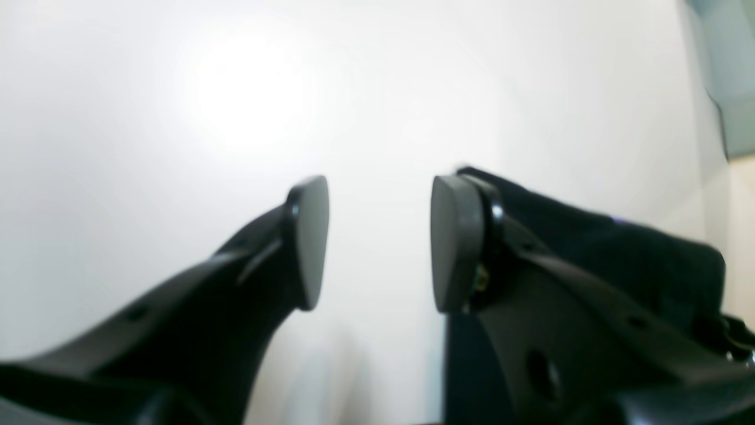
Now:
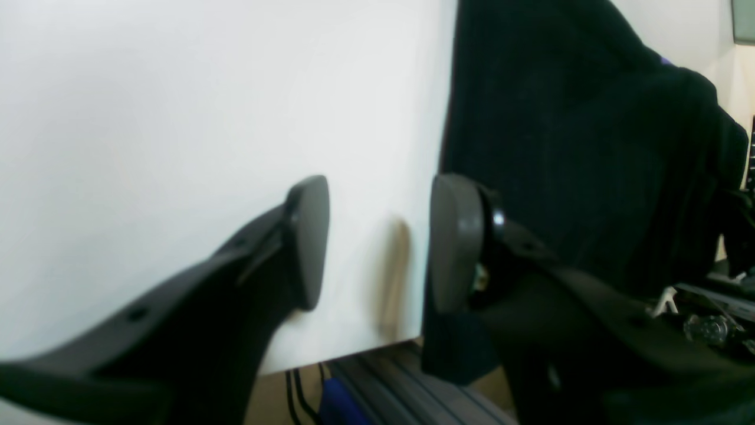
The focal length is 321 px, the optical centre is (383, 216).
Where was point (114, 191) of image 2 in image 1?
[302, 321]
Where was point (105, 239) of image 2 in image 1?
[297, 344]
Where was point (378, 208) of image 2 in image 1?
[420, 325]
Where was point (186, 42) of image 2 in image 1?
[333, 256]
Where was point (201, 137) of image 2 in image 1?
[336, 294]
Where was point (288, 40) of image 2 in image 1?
[373, 247]
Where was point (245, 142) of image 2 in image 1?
[354, 295]
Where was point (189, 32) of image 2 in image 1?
[335, 251]
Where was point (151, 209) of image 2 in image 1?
[315, 329]
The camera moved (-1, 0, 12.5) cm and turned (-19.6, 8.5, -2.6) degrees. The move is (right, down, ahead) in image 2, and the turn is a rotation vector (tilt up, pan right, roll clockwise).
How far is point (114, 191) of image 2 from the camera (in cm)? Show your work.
Match in image 1: (302, 321)
Lens distortion: small
Without the rotation = (302, 321) rotated by (19.6, -8.5, 2.6) degrees = (252, 205)
Parallax in x = 252 - 114 = 138 px
Pixels from centre = 252 - 383 = -131 px
Depth = (focal length * move right - pixels from centre * move ahead) / parallax = (321 * (-1) - (-131) * 12.5) / 138 = (-321 - (-1637.5)) / 138 = 1316.5 / 138 = 9.5 cm
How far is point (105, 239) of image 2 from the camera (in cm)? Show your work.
Match in image 1: (297, 344)
Lens distortion: small
Without the rotation = (297, 344) rotated by (19.6, -8.5, 2.6) degrees = (248, 226)
Parallax in x = 248 - 105 = 143 px
Pixels from centre = 248 - 383 = -135 px
Depth = (focal length * move right - pixels from centre * move ahead) / parallax = (321 * (-1) - (-135) * 12.5) / 143 = (-321 - (-1687.5)) / 143 = 1366.5 / 143 = 9.6 cm
